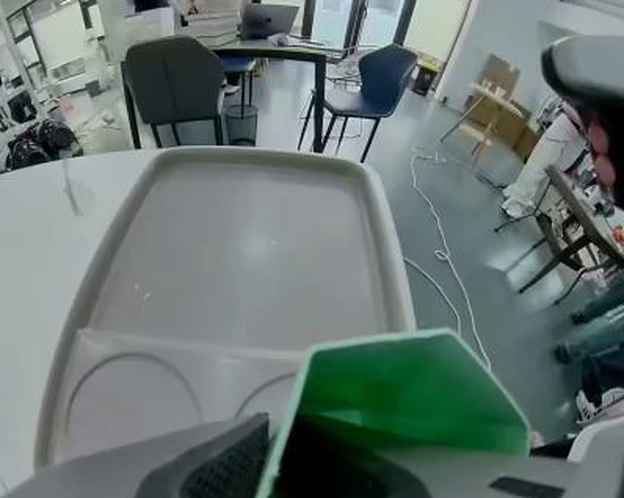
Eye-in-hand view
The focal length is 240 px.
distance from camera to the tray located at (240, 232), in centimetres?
18.7 centimetres
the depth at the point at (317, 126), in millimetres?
1280 millimetres
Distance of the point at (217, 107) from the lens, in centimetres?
105.9 centimetres
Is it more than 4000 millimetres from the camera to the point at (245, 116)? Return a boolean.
false
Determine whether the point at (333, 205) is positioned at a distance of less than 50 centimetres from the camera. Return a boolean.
true
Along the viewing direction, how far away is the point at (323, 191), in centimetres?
23.3 centimetres
